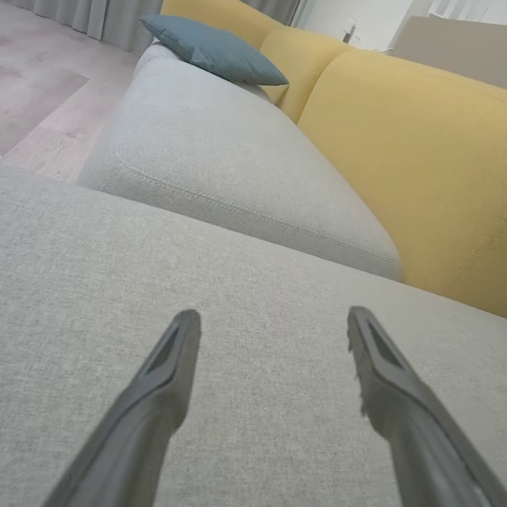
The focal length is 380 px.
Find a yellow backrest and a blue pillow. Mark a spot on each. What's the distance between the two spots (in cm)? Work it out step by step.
Yellow backrest: pixel (498, 183), depth ≈ 61.8 cm
Blue pillow: pixel (204, 45), depth ≈ 141.2 cm
Difference in the image plane ≈ 97.9 cm
Depth difference = 141.2 - 61.8 = 79.4 cm
Total distance = √(difference in the image plane² + depth difference²) = √(97.9² + 79.4²) = 126.1 cm
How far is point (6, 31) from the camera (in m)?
2.059
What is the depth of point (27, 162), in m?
1.041
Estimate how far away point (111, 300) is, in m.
0.222
